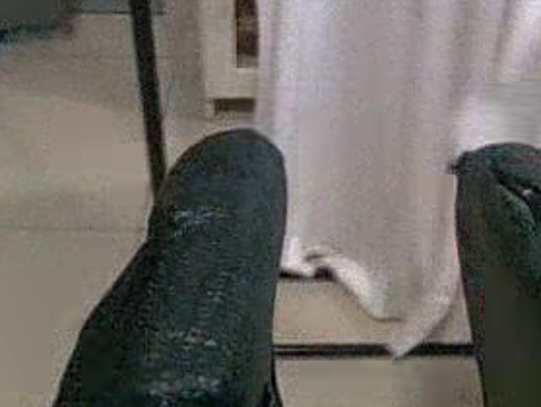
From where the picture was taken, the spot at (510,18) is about 66.8 cm away.
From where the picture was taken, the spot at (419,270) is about 99.5 cm away.
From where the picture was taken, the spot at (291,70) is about 92.4 cm away.
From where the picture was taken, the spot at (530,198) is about 8.0 cm away.
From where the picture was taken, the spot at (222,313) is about 6.7 cm away.
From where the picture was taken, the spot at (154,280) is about 6.9 cm away.
